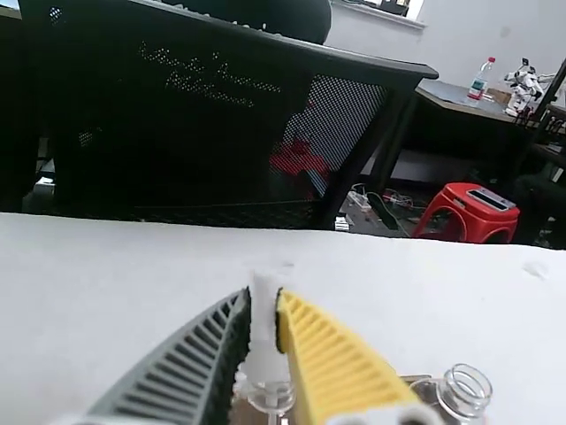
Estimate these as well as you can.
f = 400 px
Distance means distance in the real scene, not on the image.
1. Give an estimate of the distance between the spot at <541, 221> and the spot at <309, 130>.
~141.7 centimeters
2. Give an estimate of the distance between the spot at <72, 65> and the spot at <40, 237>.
~18.9 centimeters
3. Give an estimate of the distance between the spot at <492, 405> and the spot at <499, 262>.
~23.3 centimeters
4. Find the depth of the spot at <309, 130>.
~54.8 centimeters
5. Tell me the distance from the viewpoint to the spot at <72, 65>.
~42.6 centimeters
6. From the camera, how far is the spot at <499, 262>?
~49.6 centimeters
